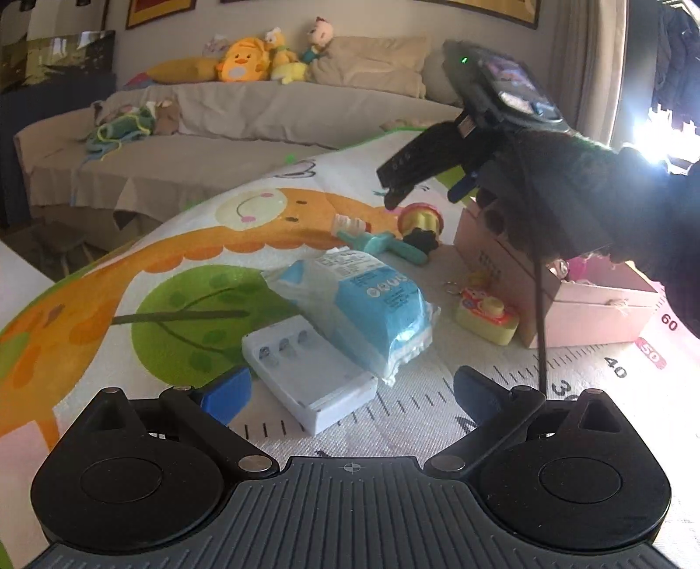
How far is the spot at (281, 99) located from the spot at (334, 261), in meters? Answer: 1.246 m
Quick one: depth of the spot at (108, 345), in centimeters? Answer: 18.0 cm
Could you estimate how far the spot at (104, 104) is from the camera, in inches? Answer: 51.3 in
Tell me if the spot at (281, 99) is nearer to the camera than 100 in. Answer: yes
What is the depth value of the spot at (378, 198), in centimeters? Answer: 51.9 cm
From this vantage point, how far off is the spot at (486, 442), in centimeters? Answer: 6.7 cm
